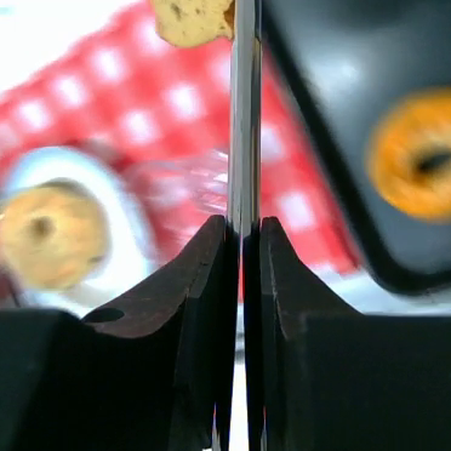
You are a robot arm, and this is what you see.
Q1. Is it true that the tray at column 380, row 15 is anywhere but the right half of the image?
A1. no

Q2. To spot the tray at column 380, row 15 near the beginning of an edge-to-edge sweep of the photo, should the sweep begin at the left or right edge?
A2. right

